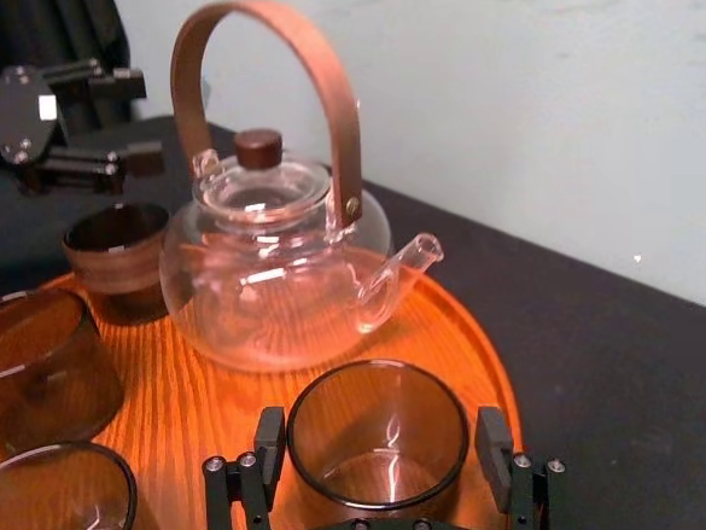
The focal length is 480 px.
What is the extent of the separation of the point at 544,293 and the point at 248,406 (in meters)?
0.22

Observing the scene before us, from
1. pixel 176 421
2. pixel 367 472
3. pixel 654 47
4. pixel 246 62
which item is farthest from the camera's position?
pixel 246 62

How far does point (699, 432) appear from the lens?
0.23 metres

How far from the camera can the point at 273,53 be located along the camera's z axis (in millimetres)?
573

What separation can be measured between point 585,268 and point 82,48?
896 mm

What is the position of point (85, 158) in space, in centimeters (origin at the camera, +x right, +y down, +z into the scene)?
(-14.9, -5.9, 26.8)

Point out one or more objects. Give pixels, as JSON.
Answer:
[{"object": "glass", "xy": [377, 436]}]

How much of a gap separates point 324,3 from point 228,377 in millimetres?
388

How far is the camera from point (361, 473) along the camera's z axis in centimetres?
19.9

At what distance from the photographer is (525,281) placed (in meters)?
0.35

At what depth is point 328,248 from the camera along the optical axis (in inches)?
10.03

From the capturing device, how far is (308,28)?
8.57 inches

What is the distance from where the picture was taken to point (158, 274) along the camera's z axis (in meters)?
0.31

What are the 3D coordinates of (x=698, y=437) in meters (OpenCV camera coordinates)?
(0.175, 0.087, 0.231)

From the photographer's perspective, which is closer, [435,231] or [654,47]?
[654,47]

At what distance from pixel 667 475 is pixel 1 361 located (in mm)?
344

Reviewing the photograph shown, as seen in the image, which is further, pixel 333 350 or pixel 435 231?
pixel 435 231

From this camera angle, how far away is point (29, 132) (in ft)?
0.89
